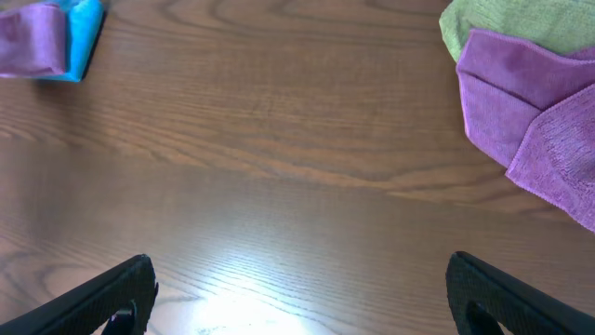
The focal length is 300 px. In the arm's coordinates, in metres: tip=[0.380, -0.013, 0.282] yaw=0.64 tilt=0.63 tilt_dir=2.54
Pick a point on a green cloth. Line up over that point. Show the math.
Green cloth: pixel (554, 22)
Going straight down, the gripper lands at: (349, 230)
Gap right in the picture ≈ 0.215 m
Gap up in the picture ≈ 0.214 m
Picture right, in the arm's axes = (cos(yaw), sin(yaw)) = (cos(0.64), sin(0.64)) = (0.802, 0.597)
Picture up, in the arm's axes = (-sin(yaw), cos(yaw)) = (-0.597, 0.802)
Move = gap right × picture right + gap up × picture up = 0.215 × (0.802, 0.597) + 0.214 × (-0.597, 0.802) = (0.045, 0.300) m
Target = tip + move = (0.380, -0.013) + (0.045, 0.300) = (0.425, 0.287) m
Length of the move = √(0.045² + 0.300²) = 0.303 m
Lined up to begin with (within 0.02 m)? 0.303 ≥ 0.02, so no
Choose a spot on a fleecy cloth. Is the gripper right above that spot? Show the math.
Fleecy cloth: pixel (517, 78)
Going straight down, the gripper lands at: (349, 230)
Gap right in the picture ≈ 0.190 m
Gap up in the picture ≈ 0.169 m
Picture right, in the arm's axes = (cos(yaw), sin(yaw)) = (cos(0.64), sin(0.64)) = (0.802, 0.597)
Picture up, in the arm's axes = (-sin(yaw), cos(yaw)) = (-0.597, 0.802)
Move = gap right × picture right + gap up × picture up = 0.190 × (0.802, 0.597) + 0.169 × (-0.597, 0.802) = (0.051, 0.249) m
Target = tip + move = (0.380, -0.013) + (0.051, 0.249) = (0.431, 0.236) m
Length of the move = √(0.051² + 0.249²) = 0.254 m
Lined up (within 0.02 m)? 0.254 ≥ 0.02, so no
